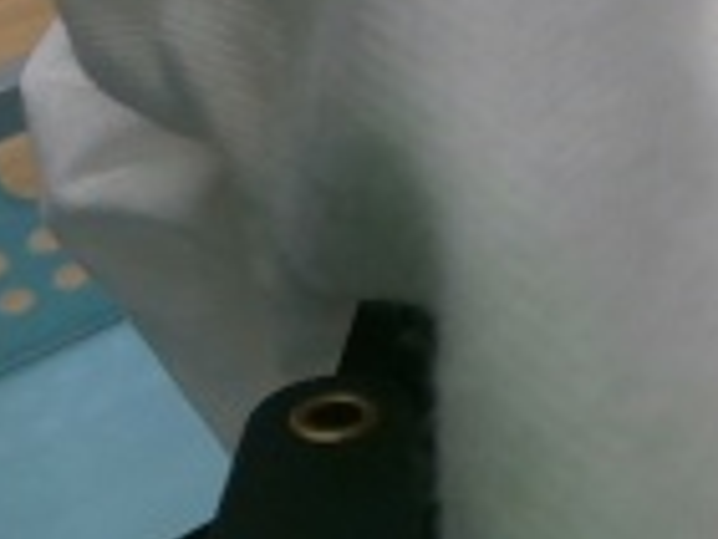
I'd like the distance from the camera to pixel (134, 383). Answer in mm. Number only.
310

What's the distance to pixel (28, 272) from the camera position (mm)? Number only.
296

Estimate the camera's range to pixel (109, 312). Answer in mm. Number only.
314

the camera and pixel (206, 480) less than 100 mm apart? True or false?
False

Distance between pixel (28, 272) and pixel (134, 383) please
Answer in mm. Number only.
41

